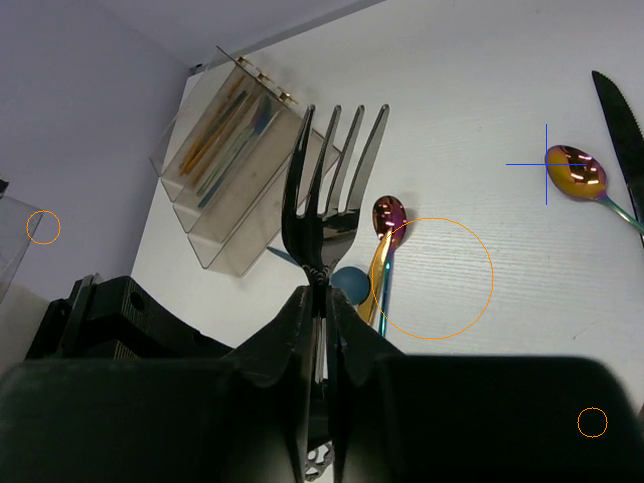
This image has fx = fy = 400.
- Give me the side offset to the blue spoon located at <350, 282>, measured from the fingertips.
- 3.3 centimetres right.
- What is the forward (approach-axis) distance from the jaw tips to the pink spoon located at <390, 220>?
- 19.9 centimetres.
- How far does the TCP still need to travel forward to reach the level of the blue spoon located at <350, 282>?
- 16.0 centimetres.
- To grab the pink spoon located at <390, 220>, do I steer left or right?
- Right.
